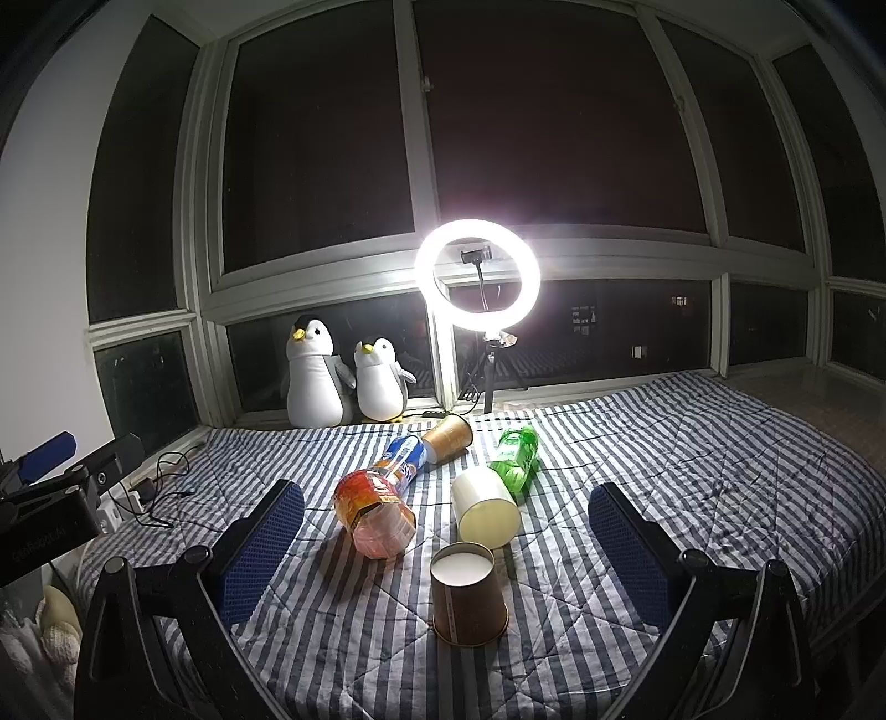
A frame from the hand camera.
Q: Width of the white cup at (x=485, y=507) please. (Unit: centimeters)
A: 7.0cm
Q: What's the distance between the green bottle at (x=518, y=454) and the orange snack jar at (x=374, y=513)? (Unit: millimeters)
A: 229mm
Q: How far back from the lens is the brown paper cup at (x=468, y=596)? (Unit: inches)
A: 9.0in
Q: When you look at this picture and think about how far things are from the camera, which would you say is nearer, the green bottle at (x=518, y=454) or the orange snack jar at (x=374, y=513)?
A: the orange snack jar
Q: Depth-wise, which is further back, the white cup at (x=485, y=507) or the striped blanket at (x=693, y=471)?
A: the striped blanket
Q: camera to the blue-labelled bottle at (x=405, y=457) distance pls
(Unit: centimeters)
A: 51.3cm
